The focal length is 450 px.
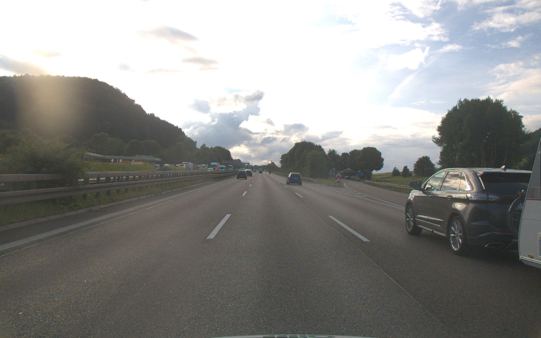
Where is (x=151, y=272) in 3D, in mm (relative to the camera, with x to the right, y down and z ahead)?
(-1844, 1519, 6808)

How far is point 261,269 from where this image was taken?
717 cm

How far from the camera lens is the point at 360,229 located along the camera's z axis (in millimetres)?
12160

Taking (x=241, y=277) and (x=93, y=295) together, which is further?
(x=241, y=277)

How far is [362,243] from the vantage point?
387 inches

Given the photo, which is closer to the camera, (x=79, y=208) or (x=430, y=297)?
(x=430, y=297)

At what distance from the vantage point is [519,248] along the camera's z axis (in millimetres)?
7002

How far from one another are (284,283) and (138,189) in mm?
19944

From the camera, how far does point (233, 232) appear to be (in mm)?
11227

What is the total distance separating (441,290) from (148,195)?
19.7 meters

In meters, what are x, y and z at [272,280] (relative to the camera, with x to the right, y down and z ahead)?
(-0.04, 1.53, 6.39)

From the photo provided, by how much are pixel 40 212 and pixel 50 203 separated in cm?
158

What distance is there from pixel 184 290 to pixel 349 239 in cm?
536

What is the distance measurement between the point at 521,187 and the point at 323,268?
11.0ft

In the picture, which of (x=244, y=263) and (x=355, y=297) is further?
(x=244, y=263)

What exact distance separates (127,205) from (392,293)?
15.1 metres

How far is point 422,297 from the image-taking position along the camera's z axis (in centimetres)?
566

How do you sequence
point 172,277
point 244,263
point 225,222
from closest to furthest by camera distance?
point 172,277 < point 244,263 < point 225,222

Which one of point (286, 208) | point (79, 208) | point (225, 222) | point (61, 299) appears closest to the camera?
point (61, 299)

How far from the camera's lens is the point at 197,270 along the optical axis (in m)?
6.99

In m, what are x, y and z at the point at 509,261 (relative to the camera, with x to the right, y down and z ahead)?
(4.20, 1.62, 8.15)

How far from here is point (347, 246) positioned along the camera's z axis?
9.57 meters

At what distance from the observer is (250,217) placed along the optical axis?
49.1 feet
